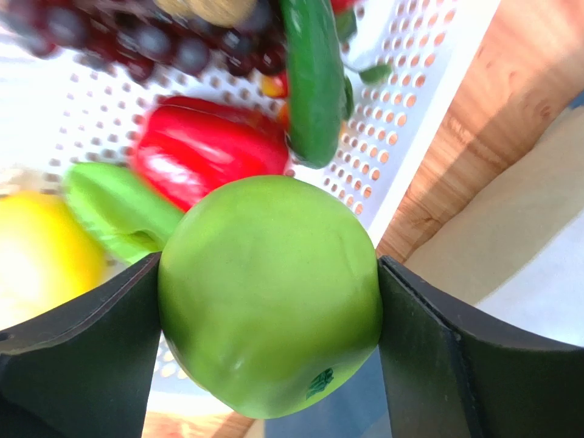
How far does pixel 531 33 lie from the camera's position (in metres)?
0.30

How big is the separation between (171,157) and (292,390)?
0.14 meters

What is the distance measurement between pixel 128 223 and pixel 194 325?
5.68 inches

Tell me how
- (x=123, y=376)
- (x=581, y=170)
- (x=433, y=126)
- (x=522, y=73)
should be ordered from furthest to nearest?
(x=522, y=73) > (x=581, y=170) > (x=433, y=126) > (x=123, y=376)

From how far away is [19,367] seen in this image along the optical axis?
58 millimetres

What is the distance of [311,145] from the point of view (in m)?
0.23

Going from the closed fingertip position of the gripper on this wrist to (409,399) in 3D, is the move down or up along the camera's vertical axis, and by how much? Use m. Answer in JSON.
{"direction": "down", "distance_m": 0.031}

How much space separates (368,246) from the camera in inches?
4.99

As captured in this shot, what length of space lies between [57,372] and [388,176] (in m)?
0.20

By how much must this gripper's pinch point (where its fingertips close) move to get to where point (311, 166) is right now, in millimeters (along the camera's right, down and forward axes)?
(22, -50, 100)

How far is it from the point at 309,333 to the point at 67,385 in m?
0.06

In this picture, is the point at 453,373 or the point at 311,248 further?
the point at 311,248

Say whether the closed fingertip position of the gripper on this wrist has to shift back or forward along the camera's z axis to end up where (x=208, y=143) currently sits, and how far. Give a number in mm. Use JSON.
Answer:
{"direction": "forward", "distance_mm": 62}

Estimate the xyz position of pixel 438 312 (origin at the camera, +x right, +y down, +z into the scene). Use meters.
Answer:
(0.033, 0.021, 0.090)

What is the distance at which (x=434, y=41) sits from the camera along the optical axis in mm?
222

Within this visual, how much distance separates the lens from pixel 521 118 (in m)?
0.32

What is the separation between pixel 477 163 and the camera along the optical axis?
32.8 cm

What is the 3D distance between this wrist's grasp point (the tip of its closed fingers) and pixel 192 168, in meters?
0.09

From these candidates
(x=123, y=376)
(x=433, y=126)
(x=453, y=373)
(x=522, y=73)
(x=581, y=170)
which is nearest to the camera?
(x=453, y=373)

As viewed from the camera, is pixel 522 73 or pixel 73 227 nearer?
pixel 73 227

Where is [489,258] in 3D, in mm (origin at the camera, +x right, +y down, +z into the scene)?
(124, 25, 255)

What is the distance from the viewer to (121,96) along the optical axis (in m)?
0.25

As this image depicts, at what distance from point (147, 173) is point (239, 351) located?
0.471 feet

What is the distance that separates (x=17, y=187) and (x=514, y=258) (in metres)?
0.32

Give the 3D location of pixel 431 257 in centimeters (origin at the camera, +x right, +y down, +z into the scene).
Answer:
(10.3, 2.9, 29.9)

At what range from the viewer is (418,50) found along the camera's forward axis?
231mm

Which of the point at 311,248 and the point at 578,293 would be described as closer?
the point at 311,248
